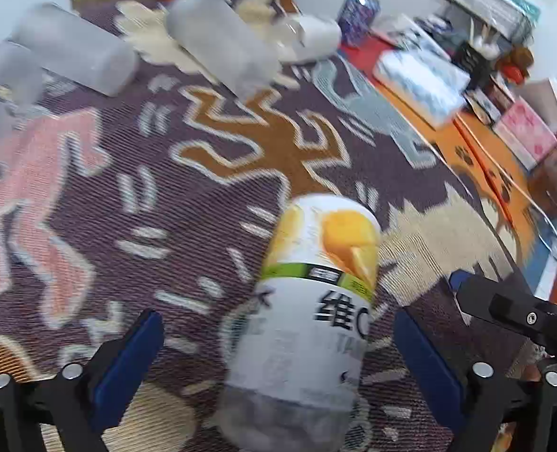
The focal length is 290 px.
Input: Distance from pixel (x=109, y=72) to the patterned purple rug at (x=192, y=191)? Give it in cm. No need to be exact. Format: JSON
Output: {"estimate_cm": 16}
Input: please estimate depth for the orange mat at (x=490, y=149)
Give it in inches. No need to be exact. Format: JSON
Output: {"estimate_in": 17}
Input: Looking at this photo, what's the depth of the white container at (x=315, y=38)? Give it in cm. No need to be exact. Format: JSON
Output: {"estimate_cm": 32}
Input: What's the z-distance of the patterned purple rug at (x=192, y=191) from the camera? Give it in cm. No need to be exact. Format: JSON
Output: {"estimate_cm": 20}
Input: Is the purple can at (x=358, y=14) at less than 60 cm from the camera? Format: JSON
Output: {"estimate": true}
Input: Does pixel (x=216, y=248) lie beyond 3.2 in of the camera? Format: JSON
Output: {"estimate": true}
